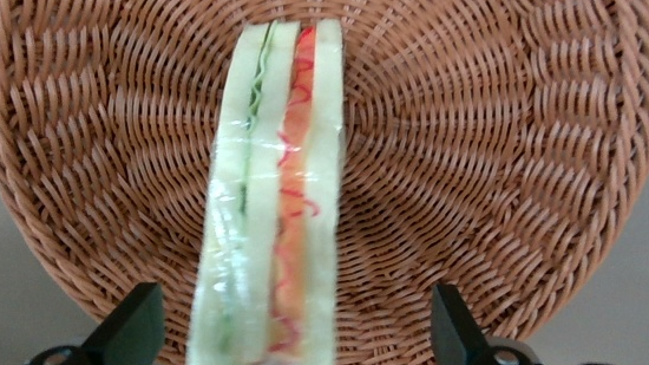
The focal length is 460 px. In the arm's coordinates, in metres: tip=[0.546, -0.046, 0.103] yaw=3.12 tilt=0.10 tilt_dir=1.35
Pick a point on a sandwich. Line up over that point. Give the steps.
Sandwich: at (273, 220)
Where the gripper would land: (300, 291)
Gap right in the image ~ -0.011 m
Gap up in the image ~ 0.024 m
Image right, in the arm's axes = (cos(yaw), sin(yaw)) = (cos(3.12), sin(3.12)) = (-1.000, 0.022)
Image up, in the arm's axes = (-sin(yaw), cos(yaw)) = (-0.022, -1.000)
Move = gap right * image right + gap up * image up = -0.011 * (-1.000, 0.022) + 0.024 * (-0.022, -1.000) = (0.010, -0.024) m
Target = tip + move = (0.546, -0.046) + (0.010, -0.024) = (0.556, -0.070) m
Length of the move = sqrt(0.010**2 + (-0.024)**2) = 0.026 m
Lined up to begin with (within 0.02 m)? 0.026 >= 0.02, so no
